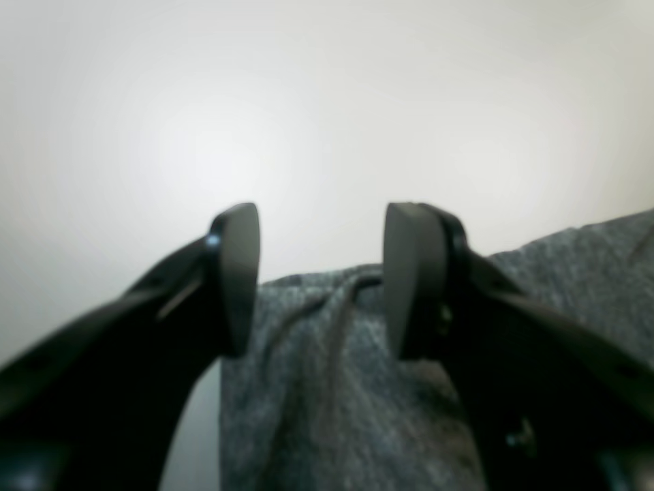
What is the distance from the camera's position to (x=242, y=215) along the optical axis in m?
0.105

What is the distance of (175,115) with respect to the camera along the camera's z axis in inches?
8.80

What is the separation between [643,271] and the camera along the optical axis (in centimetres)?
18.5

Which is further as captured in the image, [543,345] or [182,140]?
[182,140]

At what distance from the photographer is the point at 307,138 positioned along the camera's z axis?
220mm

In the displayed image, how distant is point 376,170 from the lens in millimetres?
214

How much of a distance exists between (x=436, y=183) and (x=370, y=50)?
0.099 metres

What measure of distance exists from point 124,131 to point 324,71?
12.7 cm

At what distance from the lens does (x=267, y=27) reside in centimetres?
24.2

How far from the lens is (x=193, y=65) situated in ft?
0.764

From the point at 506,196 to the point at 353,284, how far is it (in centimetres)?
10.7

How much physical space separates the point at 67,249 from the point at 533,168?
26.6 cm

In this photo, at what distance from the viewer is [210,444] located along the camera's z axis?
0.170 metres

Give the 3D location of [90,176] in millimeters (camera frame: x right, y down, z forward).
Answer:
(-136, -40, 212)

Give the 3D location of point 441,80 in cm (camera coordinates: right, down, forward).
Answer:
(7.1, -10.3, 23.2)

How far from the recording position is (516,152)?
0.716 ft

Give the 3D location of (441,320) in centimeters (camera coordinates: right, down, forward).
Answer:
(2.7, 1.8, 8.8)

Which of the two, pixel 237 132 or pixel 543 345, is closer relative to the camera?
pixel 543 345

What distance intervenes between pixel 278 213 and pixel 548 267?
13.9 cm

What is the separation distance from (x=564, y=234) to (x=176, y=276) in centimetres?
19.7

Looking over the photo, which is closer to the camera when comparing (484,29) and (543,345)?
(543,345)
